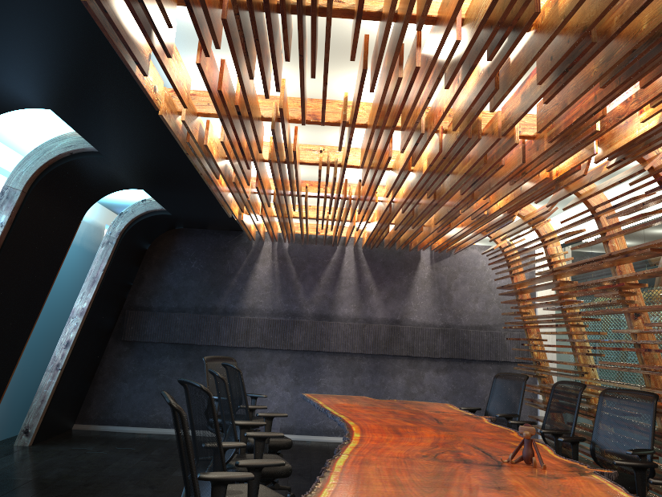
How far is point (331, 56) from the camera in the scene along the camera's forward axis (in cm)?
517

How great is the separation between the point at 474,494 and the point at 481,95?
2.10 metres

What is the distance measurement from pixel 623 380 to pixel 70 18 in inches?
307

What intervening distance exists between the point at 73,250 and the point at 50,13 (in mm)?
8636

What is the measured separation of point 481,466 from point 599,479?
2.25ft

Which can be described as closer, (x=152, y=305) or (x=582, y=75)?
(x=582, y=75)

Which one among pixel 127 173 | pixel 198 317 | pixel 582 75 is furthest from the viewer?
pixel 198 317

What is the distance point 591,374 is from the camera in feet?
26.6

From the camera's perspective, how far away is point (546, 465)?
4694mm

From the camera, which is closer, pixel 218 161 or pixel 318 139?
pixel 218 161

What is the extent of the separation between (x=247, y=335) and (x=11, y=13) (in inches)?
322

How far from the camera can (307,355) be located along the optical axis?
11.3m

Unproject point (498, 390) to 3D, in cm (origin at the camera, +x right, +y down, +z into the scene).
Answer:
(198, 165, 859)

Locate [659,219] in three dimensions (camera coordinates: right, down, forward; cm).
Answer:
(246, -21, 523)

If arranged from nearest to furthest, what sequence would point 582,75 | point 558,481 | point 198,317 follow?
point 582,75, point 558,481, point 198,317

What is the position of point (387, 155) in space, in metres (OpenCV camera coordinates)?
(0.46, -0.75, 5.67)

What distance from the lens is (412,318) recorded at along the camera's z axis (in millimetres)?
11439

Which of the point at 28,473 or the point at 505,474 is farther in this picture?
the point at 28,473

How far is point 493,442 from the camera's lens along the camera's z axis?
5.66 m

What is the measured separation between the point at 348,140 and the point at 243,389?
9.36 feet

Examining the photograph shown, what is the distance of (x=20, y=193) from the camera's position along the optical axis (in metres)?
6.52

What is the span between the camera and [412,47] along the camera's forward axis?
3756 millimetres

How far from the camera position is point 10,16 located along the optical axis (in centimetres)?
360
